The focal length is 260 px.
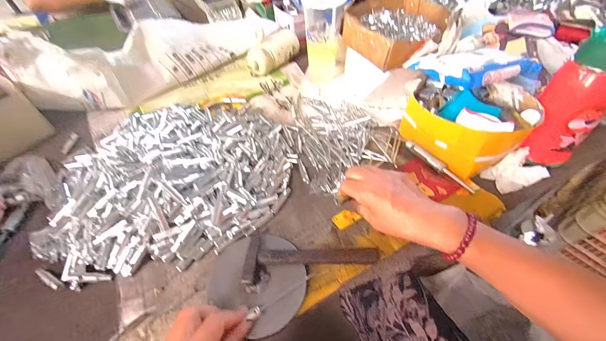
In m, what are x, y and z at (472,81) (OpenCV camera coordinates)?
(0.260, -0.137, 0.406)

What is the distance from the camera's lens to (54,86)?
53.8cm

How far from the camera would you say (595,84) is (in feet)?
1.125

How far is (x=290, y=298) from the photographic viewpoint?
12.89 inches

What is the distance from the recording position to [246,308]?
314mm

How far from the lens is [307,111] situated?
0.574 meters

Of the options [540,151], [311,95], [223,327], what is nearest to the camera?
[223,327]

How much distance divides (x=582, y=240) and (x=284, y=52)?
41.70 inches

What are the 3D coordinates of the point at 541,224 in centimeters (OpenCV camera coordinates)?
(68.6, 15.5, 76.0)

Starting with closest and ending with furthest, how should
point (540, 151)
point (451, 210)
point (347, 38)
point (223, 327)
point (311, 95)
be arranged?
point (223, 327), point (451, 210), point (540, 151), point (347, 38), point (311, 95)

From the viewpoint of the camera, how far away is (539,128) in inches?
15.77

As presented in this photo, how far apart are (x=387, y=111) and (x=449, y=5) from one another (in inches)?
15.79

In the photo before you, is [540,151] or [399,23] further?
[399,23]

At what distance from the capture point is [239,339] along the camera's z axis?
292mm

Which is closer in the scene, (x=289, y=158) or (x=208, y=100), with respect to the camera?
(x=289, y=158)

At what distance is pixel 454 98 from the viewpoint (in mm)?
430

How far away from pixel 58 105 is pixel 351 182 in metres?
0.663

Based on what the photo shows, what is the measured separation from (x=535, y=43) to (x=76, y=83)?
91.7 cm

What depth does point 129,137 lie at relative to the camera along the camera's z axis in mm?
508

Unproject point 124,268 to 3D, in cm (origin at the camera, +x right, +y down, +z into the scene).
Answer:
(-24.7, 13.6, 36.6)

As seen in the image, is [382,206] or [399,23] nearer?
[382,206]

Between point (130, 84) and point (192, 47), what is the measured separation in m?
0.177

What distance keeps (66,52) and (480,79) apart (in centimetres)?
71.7
